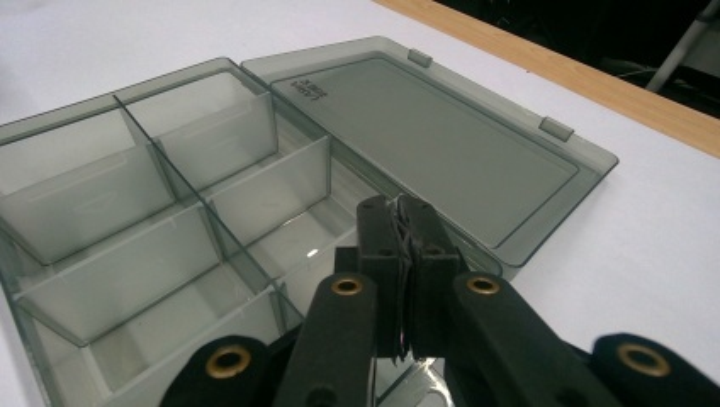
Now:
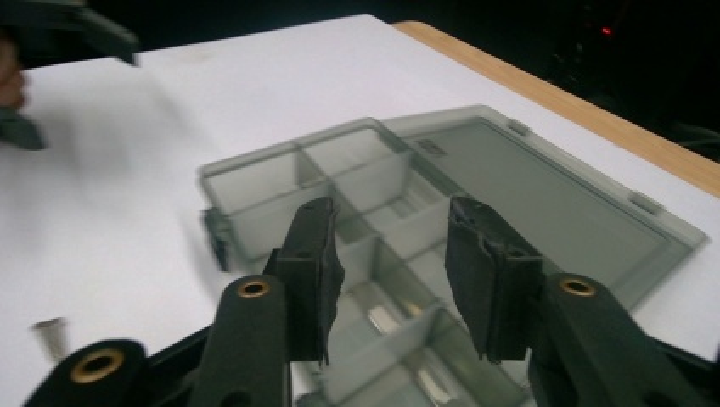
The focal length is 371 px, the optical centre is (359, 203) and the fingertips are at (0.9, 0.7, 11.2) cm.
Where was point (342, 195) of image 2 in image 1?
[167, 159]
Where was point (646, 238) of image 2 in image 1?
[556, 169]
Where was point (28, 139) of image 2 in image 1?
out of view
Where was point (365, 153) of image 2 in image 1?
[217, 103]
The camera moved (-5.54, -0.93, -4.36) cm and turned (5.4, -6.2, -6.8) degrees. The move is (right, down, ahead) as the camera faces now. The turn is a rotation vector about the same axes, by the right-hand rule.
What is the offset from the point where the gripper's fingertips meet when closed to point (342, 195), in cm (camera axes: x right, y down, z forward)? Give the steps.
Same point in image 1: (167, 159)
Lens distortion: small
Without the rotation = (167, 159) rotated by (-5.4, 6.2, 6.8) degrees = (221, 177)
Parallax in x = 221 - 342 = -121 px
Pixels from centre = 221 - 359 = -138 px
Depth = (focal length · move right - pixels from centre · move ahead) / parallax = (371 · (-5.54) - (-138) · (-4.36)) / (-121) = (-2055.34 - 601.68) / (-121) = -2657.02 / (-121) = 22.0 cm
Right of the camera = (x - centre x) · depth / focal length = (342 - 359) · 22.0 / 371 = -1.0 cm
Down from the camera = (y - centre y) · depth / focal length = (195 - 203) · 22.0 / 371 = -0.5 cm
From the fingertips = (right, down, depth) - fingertips = (-1.0, -0.5, 22.0) - (0.9, 0.7, 11.2) = (-1.9, -1.2, 10.8) cm
Between the fingers? no
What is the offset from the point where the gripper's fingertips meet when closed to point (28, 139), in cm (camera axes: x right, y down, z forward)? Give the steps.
Same point in image 1: out of view, so can't triangulate
Depth ≈ 20.6 cm
Right of the camera ≈ -18.6 cm
Down from the camera ≈ -3.6 cm
From the fingertips = (right, down, depth) - fingertips = (-18.6, -3.6, 20.6) - (0.9, 0.7, 11.2) = (-19.5, -4.3, 9.4) cm
Between the fingers? no
